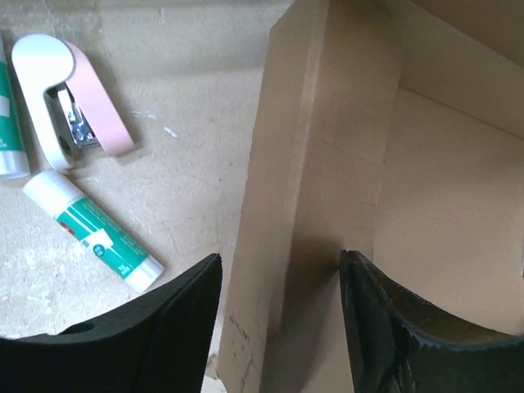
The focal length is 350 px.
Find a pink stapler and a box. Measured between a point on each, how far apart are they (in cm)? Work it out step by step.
Pink stapler: at (75, 118), depth ≈ 18.6 cm
Box: at (449, 147), depth ≈ 24.8 cm
Difference across the image ≈ 22.4 cm
Depth difference = 24.8 − 18.6 = 6.2 cm
Total distance = √(difference across the image² + depth difference²) = √(22.4² + 6.2²) = 23.2 cm
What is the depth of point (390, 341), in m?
0.08
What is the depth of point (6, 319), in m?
0.19
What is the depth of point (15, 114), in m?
0.19
